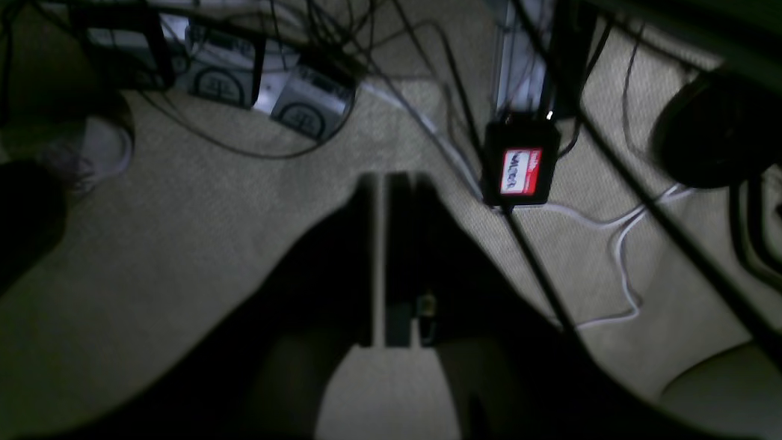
Set the gripper width for the small red-labelled black box at column 522, row 141: how wide is it?
9.9 cm
Tell me how far into the scene the small red-labelled black box at column 522, row 141 sits, measured from the camera.
58.6 cm
